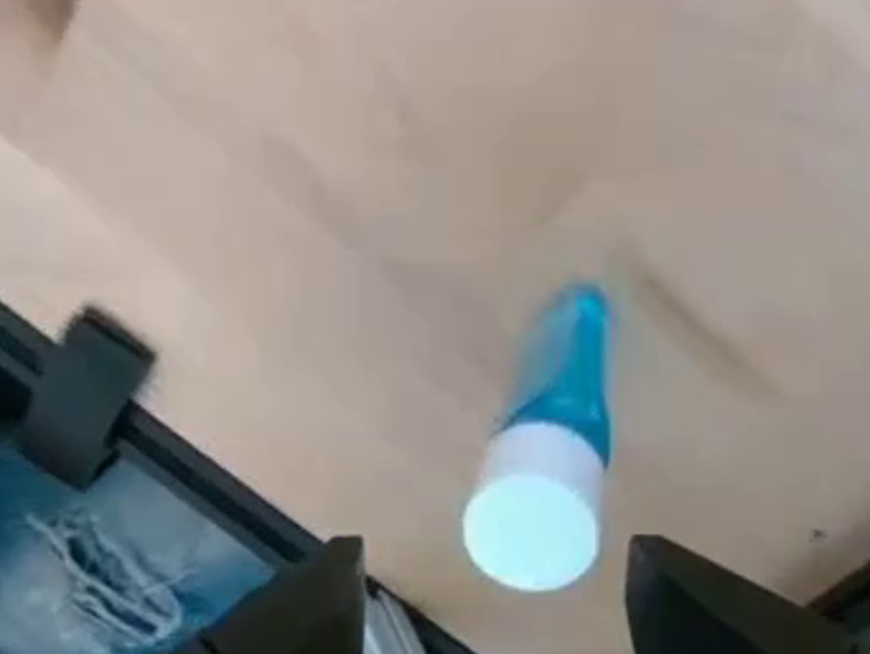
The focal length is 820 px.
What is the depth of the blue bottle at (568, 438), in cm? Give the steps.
Real size ≈ 2.0 cm
Endpoints: (500, 430), (608, 444)
Apparent size = √((608 − 500)² + (444 − 430)²) = 109 px
Depth = focal length × real size ÷ apparent size = 820 × 2.0 ÷ 109 = 15.0 cm
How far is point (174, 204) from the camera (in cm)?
22.0
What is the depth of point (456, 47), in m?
0.19
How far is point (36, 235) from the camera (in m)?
0.23
